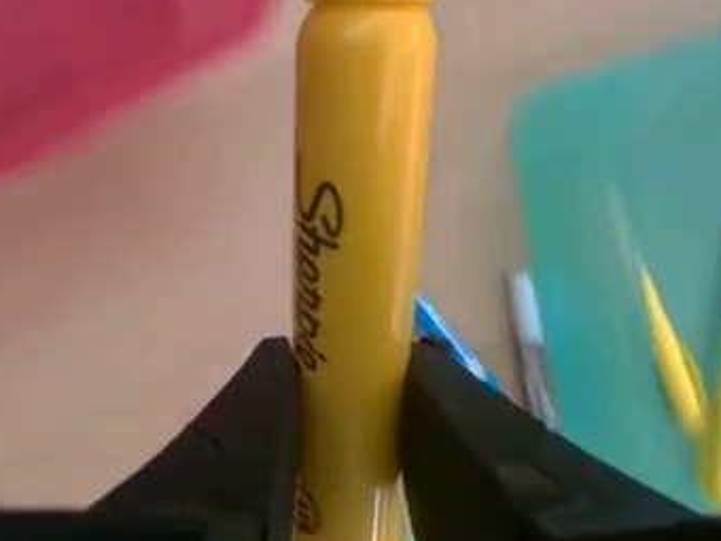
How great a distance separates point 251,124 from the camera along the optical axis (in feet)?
0.76

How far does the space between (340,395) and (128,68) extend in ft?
0.54

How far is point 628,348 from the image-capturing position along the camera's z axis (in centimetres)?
32.5

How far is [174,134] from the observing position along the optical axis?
220mm

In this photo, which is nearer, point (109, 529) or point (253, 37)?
point (109, 529)

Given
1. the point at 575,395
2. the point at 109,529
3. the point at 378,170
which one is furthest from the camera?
the point at 575,395

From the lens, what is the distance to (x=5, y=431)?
0.21 m

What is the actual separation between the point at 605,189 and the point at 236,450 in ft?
0.87

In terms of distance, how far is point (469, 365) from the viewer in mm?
283

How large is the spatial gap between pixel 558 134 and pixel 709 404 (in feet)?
0.52

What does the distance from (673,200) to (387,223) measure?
0.892 ft

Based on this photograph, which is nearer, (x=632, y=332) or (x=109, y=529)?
(x=109, y=529)

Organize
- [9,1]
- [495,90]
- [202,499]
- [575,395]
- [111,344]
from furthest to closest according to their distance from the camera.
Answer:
[575,395], [495,90], [111,344], [9,1], [202,499]

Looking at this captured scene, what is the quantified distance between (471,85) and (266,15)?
0.09m

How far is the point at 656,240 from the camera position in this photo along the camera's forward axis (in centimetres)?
32.0

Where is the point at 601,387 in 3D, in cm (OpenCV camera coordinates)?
(10.6, 5.2, 32.2)

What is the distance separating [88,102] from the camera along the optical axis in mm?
210

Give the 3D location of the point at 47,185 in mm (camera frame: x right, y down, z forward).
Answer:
(-98, -27, 205)

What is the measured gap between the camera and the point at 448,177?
0.888 ft

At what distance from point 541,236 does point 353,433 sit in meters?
0.22

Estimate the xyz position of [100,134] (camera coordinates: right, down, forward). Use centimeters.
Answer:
(-8.4, -4.4, 21.2)

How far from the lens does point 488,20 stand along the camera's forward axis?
0.871 ft

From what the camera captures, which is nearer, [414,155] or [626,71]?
[414,155]
